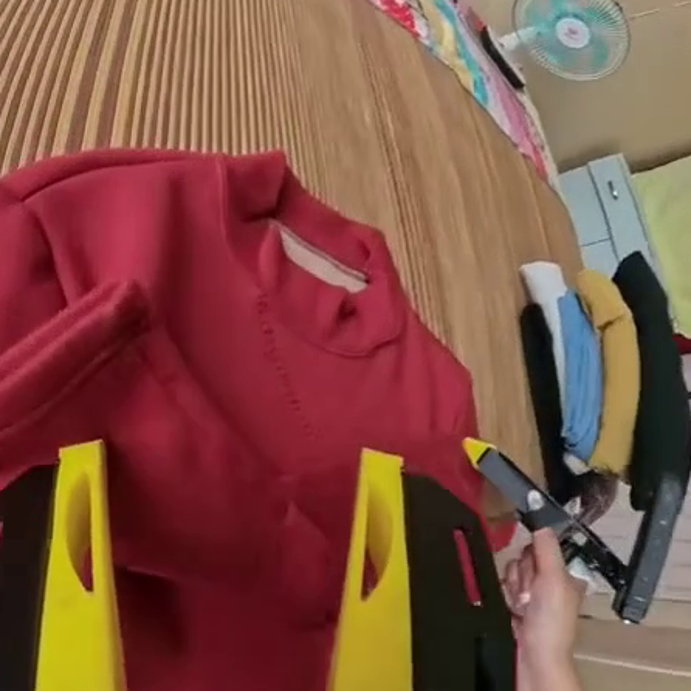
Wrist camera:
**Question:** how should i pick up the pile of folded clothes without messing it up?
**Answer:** slide your support under the whole pile and lift it slowly so the folds stay in place.

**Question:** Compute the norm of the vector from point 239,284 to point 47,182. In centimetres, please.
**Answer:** approx 13.5 cm

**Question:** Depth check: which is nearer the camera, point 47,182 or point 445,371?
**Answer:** Pretty sure it's point 47,182.

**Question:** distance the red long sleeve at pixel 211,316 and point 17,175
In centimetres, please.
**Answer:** Approximately 14.4 cm.

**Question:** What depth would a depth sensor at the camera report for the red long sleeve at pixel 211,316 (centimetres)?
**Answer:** That's 26.4 cm.

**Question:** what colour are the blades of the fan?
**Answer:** teal or light blue-green

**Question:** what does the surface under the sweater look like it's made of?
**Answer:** it looks like wood, or something with a striped wood-grain finish.

